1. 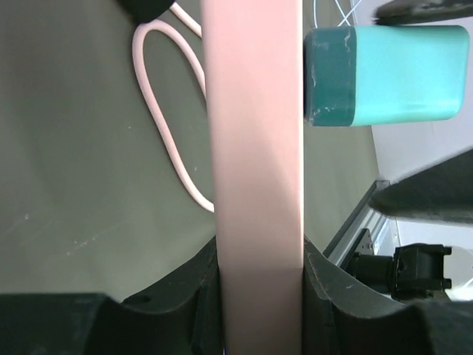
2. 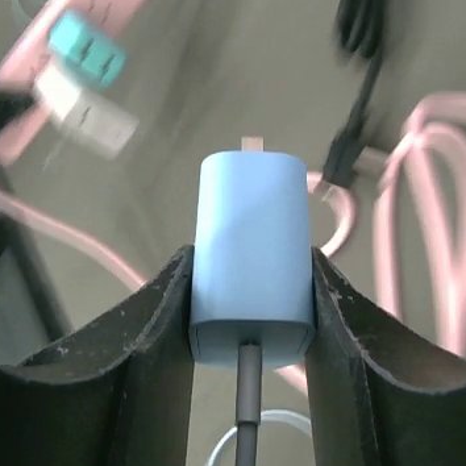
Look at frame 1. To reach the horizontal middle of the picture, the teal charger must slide left.
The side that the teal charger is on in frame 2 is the left.
